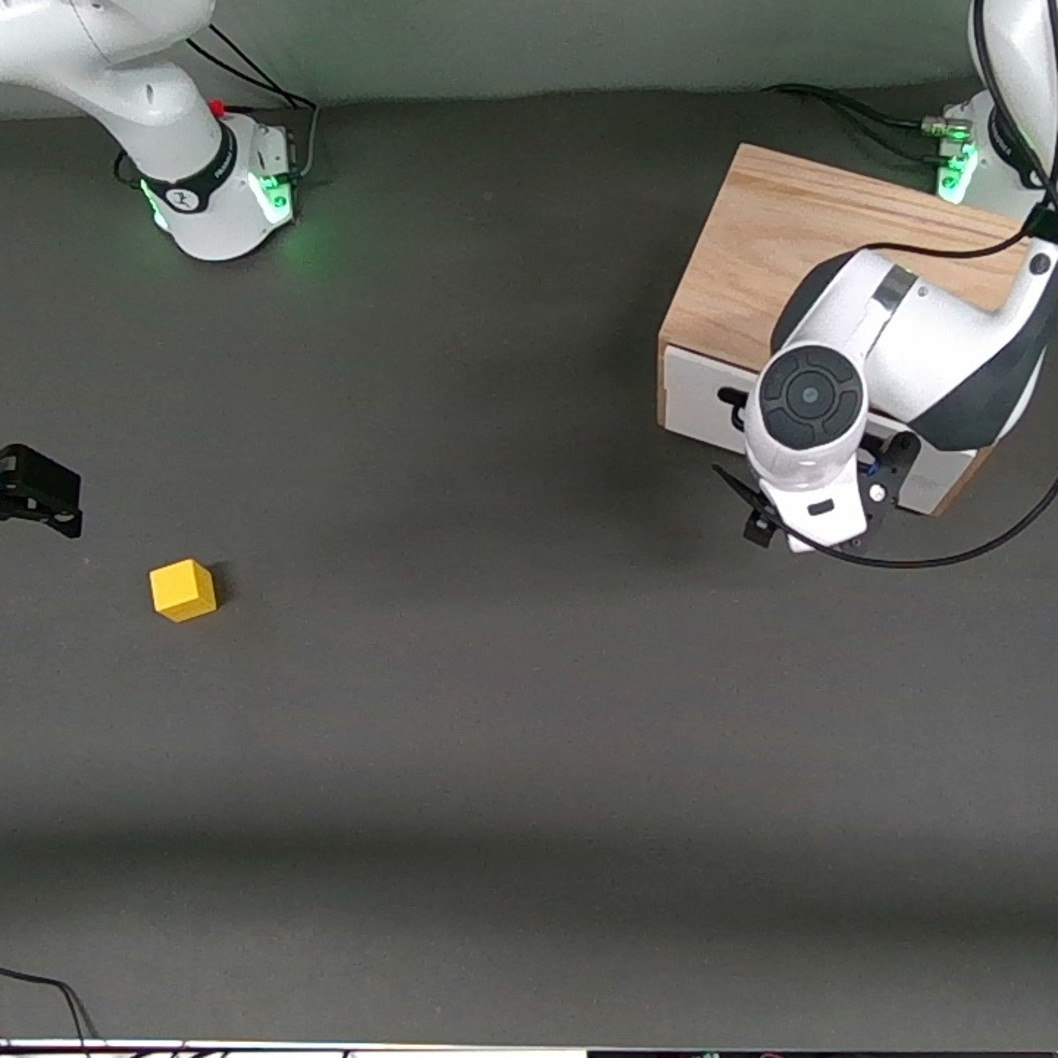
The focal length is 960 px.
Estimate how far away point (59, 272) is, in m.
1.272
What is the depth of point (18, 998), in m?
0.959
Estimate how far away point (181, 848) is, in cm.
100.1
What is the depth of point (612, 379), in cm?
118.2
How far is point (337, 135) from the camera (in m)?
1.326
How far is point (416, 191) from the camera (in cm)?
128.6
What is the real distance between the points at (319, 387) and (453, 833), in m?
0.566
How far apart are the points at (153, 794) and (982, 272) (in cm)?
101.7
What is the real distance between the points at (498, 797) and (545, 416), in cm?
45.1
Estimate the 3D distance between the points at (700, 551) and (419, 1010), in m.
0.558
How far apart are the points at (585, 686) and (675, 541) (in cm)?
19.7
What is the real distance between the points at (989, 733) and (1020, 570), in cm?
19.0
